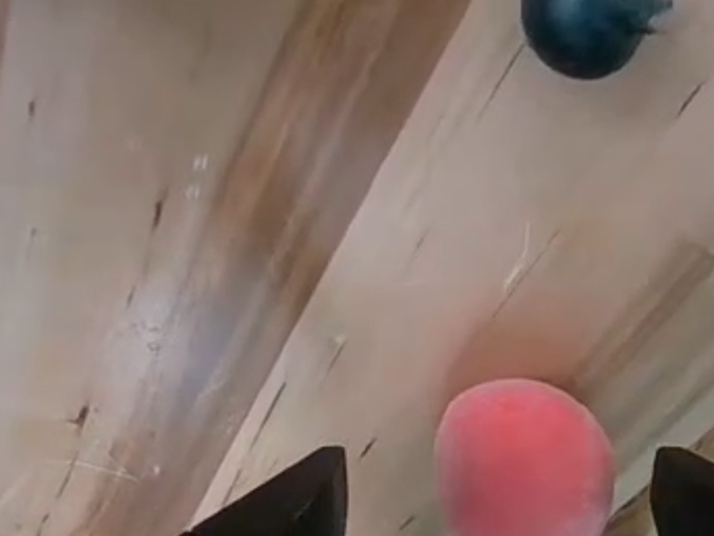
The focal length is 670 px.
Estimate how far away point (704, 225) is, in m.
0.10
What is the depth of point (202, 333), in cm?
10.4
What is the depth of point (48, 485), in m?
0.12
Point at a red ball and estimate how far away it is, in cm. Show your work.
Location: (524, 460)
Endpoints: (438, 479), (613, 479)
Size in pixels = 613 - 438 = 175 px
Real size: about 2.8 cm
Depth = focal length * real size / size in pixels = 670 * 2.8 / 175 = 10.7 cm
